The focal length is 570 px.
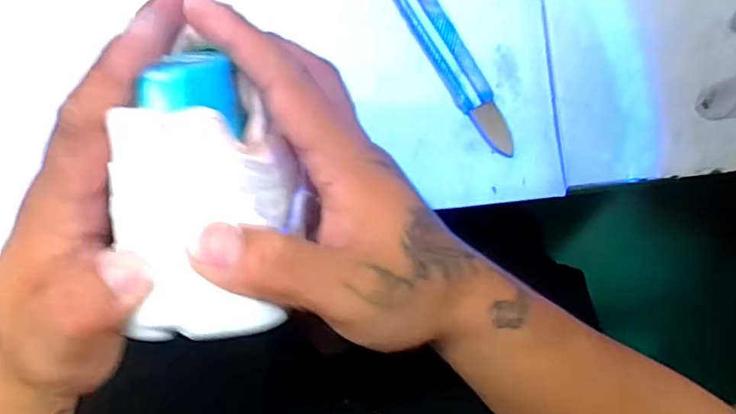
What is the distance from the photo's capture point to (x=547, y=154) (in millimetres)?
423

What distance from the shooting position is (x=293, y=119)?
0.745 ft

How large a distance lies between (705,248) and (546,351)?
1139 millimetres

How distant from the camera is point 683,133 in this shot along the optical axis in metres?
0.438

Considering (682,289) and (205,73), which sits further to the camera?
(682,289)

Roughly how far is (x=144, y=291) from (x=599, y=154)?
13.54 inches

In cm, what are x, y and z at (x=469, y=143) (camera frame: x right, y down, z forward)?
(7.2, -4.4, 41.7)

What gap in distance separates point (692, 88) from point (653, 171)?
0.068 m

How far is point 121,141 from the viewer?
0.191 m

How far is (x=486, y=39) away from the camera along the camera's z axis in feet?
1.393

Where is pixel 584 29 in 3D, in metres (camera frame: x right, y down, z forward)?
(0.157, -0.128, 0.434)

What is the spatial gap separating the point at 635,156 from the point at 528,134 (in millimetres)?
82

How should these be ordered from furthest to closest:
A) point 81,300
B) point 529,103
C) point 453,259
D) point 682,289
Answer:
1. point 682,289
2. point 529,103
3. point 453,259
4. point 81,300

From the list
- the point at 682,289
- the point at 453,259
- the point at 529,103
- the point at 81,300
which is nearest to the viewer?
the point at 81,300

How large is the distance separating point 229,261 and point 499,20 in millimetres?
313

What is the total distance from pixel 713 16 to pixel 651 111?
3.54 inches

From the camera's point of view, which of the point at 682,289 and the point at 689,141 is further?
the point at 682,289

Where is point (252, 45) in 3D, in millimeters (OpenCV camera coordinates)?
(-45, -62, 226)

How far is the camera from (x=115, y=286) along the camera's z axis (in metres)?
0.191

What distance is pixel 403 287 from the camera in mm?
219

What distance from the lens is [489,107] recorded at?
1.381ft

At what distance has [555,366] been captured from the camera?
25.2cm
